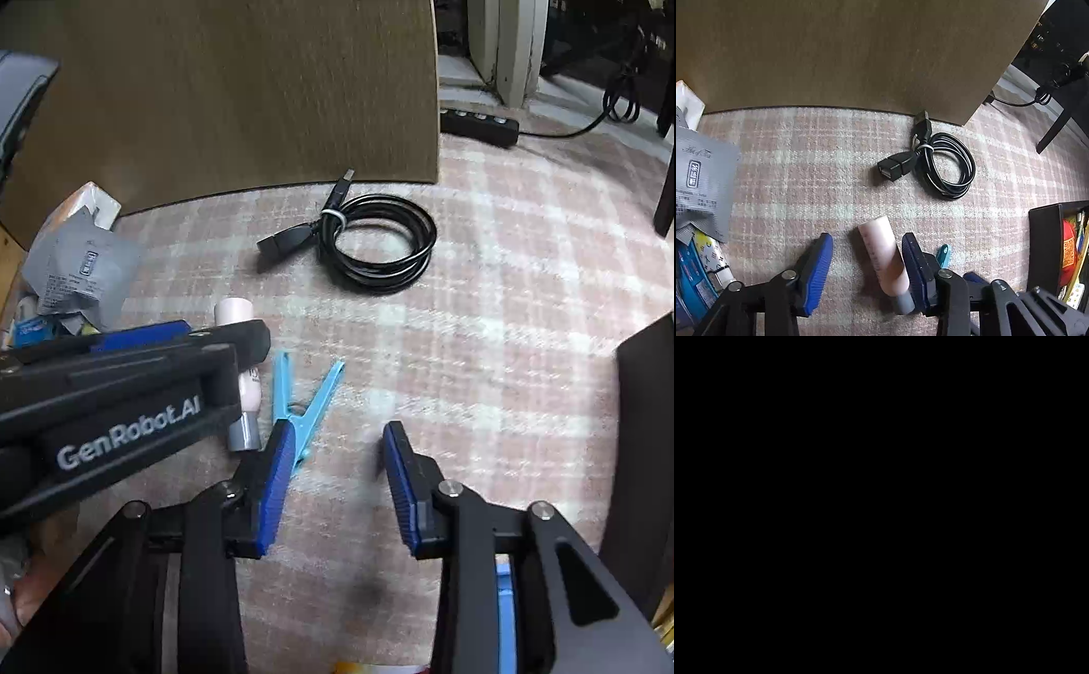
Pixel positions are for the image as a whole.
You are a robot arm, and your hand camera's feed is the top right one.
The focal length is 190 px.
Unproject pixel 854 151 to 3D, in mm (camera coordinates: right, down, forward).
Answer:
(-20, -12, 134)

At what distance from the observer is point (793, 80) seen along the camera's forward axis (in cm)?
11.3

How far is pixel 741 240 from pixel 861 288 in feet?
0.286

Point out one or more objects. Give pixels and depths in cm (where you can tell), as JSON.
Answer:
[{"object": "wooden panel", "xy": [840, 45], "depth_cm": 9.9}, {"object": "coiled black USB cable", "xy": [936, 167]}, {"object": "grey pouch", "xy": [689, 182]}, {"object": "grey cap", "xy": [903, 303], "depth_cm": 10.1}]

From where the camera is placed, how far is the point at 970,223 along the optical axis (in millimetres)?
142

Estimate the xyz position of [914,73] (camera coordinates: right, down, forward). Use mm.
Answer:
(24, -70, 126)

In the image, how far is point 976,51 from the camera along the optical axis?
108 millimetres

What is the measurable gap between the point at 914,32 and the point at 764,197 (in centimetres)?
14.4

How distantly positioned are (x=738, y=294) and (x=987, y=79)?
0.703ft

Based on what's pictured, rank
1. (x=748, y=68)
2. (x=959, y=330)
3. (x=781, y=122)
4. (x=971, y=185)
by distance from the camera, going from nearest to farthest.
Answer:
(x=959, y=330) → (x=748, y=68) → (x=781, y=122) → (x=971, y=185)

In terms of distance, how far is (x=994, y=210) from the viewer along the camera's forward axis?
15.4cm

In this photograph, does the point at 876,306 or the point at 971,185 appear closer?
the point at 876,306

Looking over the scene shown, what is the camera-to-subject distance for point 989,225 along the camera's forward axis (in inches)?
5.81

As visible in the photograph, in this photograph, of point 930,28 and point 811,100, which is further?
point 811,100

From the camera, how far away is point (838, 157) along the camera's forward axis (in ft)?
0.425

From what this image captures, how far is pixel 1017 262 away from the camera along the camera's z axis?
0.146 m

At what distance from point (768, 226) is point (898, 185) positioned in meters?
0.095

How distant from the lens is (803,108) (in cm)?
13.4
